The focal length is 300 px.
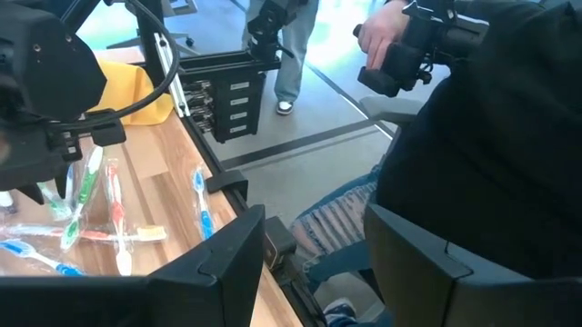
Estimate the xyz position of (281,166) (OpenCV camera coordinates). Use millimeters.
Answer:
(-67, 2, 1710)

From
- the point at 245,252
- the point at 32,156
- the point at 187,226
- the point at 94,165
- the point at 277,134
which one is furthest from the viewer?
the point at 277,134

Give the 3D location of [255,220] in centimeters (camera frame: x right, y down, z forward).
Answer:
(-1.1, 1.6, 8.8)

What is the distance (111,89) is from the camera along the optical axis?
46.5cm

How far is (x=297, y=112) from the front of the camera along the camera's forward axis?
2125 mm

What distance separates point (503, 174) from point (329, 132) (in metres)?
1.650

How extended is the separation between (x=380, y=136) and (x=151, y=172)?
73.07 inches

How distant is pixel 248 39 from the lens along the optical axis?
69.6 cm

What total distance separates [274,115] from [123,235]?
174.6cm

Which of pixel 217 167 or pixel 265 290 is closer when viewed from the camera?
pixel 265 290

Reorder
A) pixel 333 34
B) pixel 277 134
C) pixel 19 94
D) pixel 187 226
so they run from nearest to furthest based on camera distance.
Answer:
pixel 19 94 → pixel 187 226 → pixel 277 134 → pixel 333 34

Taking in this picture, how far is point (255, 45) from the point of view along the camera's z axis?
2.191 ft

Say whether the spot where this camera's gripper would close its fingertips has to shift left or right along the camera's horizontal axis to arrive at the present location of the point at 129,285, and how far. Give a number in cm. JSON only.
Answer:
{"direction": "left", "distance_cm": 2.9}

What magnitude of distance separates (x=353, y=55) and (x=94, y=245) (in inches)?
118.61

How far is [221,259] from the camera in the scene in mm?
64

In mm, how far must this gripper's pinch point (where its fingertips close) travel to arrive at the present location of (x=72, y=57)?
233

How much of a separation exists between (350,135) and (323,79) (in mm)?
751

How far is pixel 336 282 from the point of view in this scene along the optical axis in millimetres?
1267

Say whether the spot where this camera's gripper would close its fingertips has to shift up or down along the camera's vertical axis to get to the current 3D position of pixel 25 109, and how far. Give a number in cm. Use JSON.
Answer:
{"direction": "up", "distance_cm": 6.1}

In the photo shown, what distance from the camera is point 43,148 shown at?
0.251 meters

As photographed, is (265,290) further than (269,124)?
No

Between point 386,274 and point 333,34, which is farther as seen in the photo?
point 333,34

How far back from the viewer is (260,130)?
6.245 ft

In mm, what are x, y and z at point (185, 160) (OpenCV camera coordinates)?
(-167, -9, 458)

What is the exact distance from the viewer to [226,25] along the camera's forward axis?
9.050 feet

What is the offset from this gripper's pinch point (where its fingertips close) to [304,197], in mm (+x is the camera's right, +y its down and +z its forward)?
(50, 148, 1469)

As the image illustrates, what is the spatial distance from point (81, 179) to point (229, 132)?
39.0 centimetres
